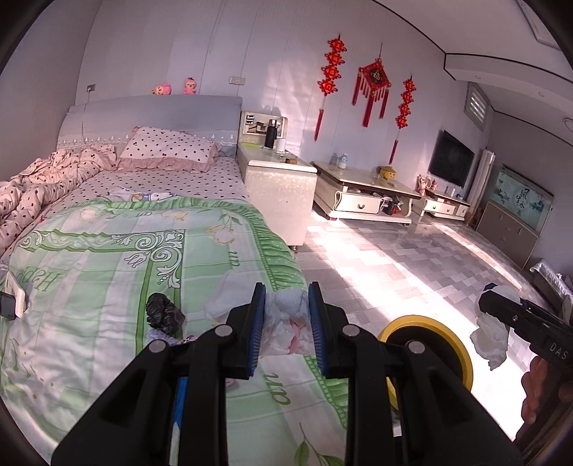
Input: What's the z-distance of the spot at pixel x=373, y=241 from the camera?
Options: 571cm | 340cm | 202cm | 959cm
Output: 202cm
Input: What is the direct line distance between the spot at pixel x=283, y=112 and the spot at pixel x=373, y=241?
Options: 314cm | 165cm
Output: 165cm
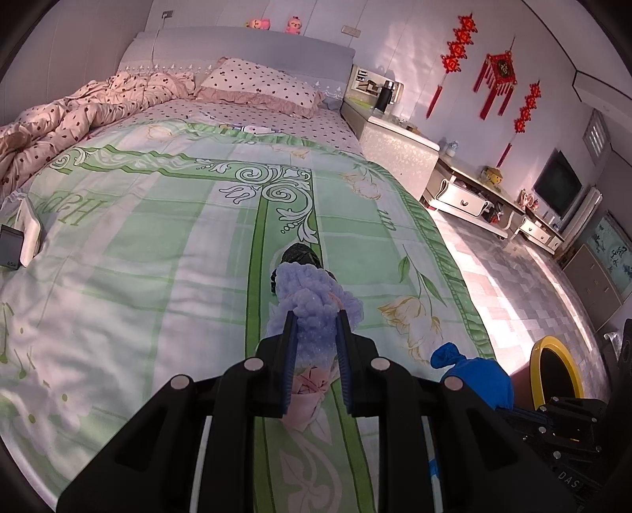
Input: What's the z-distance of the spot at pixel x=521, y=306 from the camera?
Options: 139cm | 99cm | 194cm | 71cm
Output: 139cm
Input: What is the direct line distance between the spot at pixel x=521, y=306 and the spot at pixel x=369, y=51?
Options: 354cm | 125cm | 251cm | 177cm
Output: 251cm
